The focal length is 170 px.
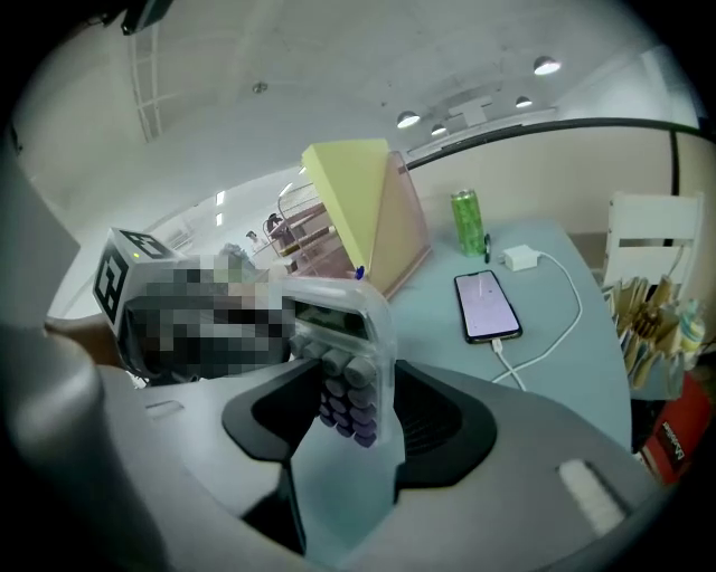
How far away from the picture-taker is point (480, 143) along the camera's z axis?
353 millimetres

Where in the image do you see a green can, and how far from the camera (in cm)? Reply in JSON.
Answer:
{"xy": [468, 223], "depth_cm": 31.6}

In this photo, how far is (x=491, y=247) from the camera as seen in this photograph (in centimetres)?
34.6

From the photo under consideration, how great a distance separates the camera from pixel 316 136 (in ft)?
8.960

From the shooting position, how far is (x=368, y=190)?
1.035 ft

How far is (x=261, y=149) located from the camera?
222.2 cm

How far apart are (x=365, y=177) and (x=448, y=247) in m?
0.299

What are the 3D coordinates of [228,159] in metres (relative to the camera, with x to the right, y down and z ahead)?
(-2.096, -1.910, 1.945)

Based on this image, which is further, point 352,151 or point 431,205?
point 431,205

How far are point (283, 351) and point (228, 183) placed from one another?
3.312m

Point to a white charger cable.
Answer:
(580, 311)

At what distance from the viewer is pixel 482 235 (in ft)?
1.072

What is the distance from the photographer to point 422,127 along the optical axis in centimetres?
442.0

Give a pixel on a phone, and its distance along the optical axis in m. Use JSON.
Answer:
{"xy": [487, 305], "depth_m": 0.220}

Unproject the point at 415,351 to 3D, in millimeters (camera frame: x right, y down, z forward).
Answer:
(81, 107, 227)

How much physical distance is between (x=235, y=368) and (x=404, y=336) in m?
0.234

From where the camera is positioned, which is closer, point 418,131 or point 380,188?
point 380,188

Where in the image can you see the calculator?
(350, 369)

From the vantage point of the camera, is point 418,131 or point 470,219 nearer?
point 470,219

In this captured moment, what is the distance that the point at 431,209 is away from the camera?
571mm

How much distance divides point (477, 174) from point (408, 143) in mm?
5958
